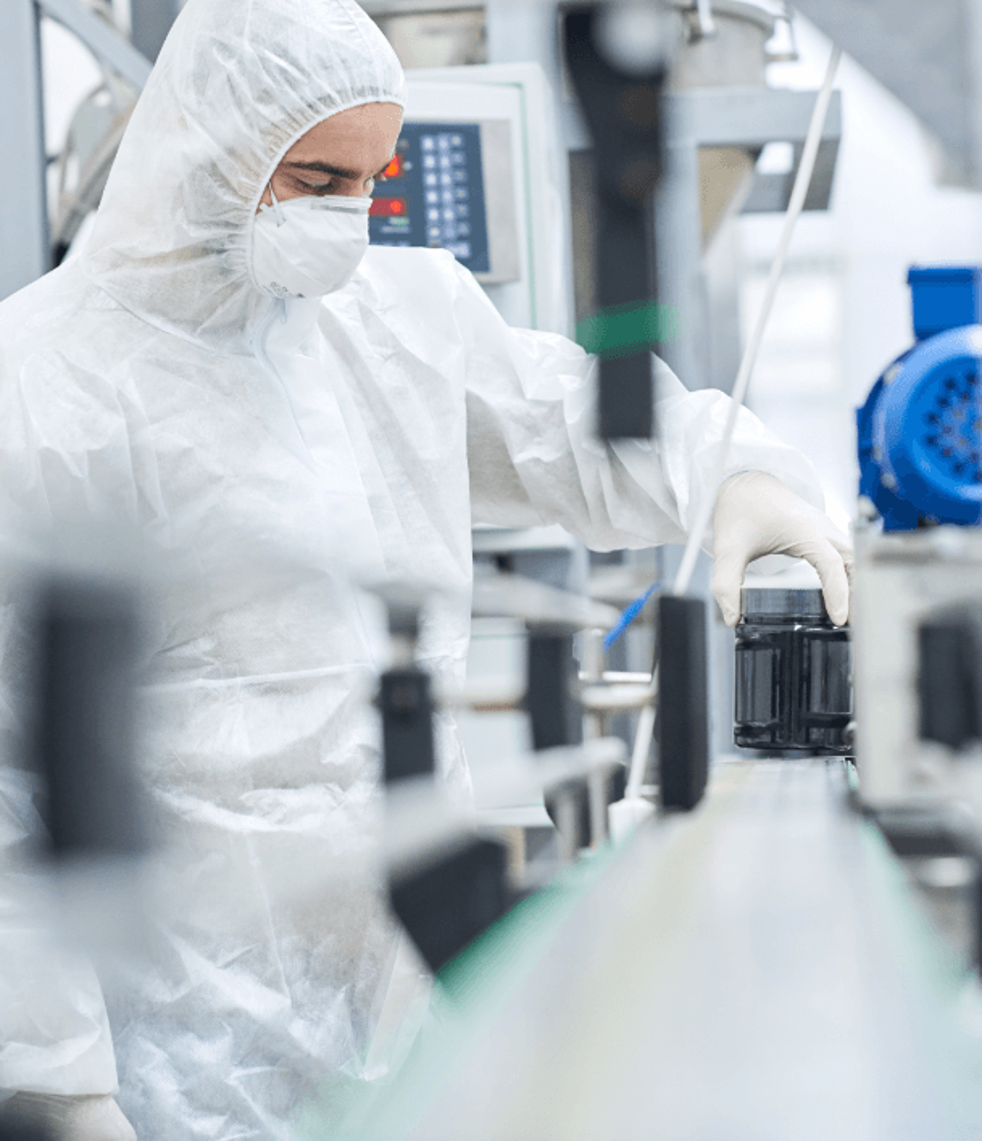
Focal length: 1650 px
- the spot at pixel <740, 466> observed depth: 1.6 m.
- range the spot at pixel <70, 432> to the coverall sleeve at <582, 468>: 0.6 m.
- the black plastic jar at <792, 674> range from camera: 1.6 m.
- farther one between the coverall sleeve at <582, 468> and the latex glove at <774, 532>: The coverall sleeve.
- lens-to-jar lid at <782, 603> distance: 1.6 m.
